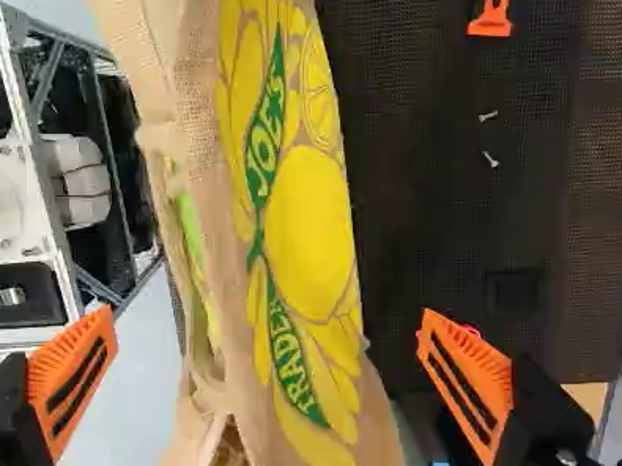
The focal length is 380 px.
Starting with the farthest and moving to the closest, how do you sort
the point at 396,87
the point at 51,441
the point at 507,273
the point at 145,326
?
the point at 145,326 → the point at 507,273 → the point at 396,87 → the point at 51,441

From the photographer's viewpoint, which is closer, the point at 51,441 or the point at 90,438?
the point at 51,441

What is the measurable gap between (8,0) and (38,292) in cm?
80.1

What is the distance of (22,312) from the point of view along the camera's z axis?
60.9 centimetres

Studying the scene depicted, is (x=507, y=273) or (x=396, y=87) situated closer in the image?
(x=396, y=87)

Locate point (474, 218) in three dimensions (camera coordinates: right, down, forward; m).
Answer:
(0.198, -0.018, 0.486)

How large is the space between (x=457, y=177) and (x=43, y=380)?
1.492ft

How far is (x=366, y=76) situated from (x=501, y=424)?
38.9 centimetres

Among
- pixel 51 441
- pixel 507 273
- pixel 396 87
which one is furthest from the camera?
pixel 507 273

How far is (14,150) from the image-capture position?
49.5 centimetres

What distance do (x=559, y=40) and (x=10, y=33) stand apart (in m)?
0.679

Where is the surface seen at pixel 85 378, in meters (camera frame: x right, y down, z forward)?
(-0.089, 0.058, 0.138)

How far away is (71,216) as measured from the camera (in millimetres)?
646

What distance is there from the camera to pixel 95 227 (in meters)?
0.752

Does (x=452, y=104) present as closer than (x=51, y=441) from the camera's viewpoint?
No

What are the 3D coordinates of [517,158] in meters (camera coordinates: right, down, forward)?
(0.237, -0.086, 0.467)

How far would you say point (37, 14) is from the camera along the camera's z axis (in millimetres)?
882

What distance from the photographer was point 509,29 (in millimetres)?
421

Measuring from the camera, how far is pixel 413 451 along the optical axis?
477 millimetres

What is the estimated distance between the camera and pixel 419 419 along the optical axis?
57.6 centimetres

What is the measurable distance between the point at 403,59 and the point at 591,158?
24.7 cm

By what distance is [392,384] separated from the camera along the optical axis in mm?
557

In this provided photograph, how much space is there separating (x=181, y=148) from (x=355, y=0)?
339 millimetres
